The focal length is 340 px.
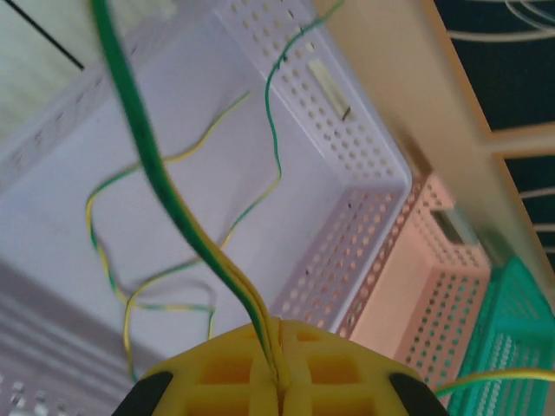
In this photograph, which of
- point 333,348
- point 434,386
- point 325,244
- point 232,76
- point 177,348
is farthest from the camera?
point 434,386

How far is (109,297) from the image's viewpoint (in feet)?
0.849

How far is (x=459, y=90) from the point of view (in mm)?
374

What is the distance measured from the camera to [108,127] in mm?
255

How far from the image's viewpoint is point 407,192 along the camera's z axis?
347 millimetres

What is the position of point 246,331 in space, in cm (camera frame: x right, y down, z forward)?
(-0.7, 2.9, 8.2)

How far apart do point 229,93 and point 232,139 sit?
0.042 meters

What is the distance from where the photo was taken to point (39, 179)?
23.0cm

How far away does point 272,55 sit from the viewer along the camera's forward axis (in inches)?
12.29

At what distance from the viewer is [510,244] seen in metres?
0.539

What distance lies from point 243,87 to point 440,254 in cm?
36.3

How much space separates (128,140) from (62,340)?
153 millimetres

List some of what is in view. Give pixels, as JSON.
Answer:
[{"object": "green-and-yellow cable", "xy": [165, 191]}]

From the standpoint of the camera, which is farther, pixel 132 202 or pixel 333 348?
pixel 132 202

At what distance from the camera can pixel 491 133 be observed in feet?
1.299

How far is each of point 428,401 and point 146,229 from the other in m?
0.253

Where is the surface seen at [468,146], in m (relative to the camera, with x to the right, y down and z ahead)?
(0.241, -0.080, 0.426)

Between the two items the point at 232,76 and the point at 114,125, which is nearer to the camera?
the point at 114,125
